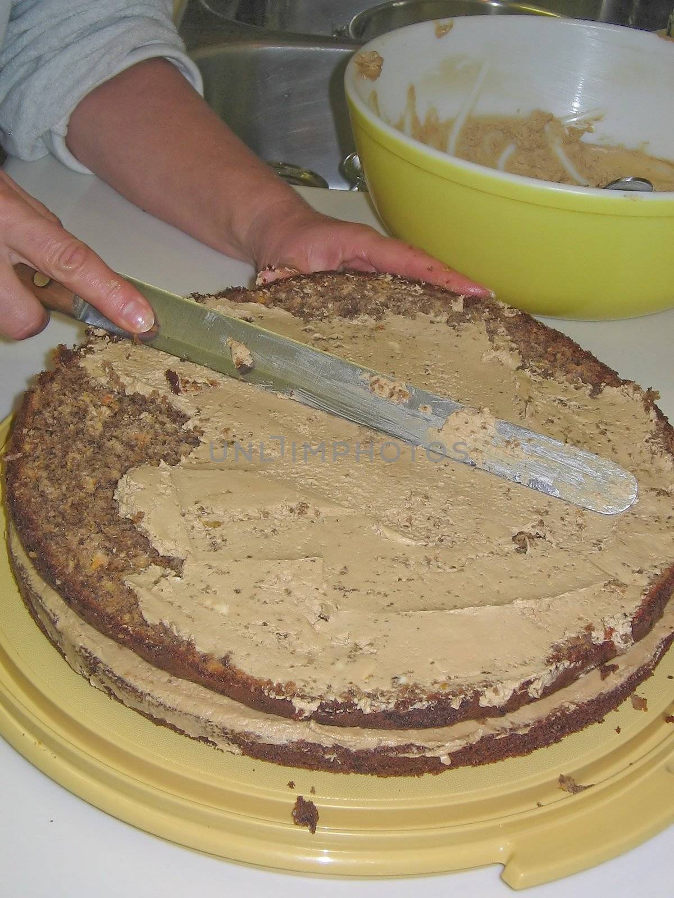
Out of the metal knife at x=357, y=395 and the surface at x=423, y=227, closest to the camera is the metal knife at x=357, y=395.
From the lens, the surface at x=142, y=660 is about 18in away.
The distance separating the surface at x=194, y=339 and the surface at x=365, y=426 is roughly 3in.
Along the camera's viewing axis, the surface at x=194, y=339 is 20in out.
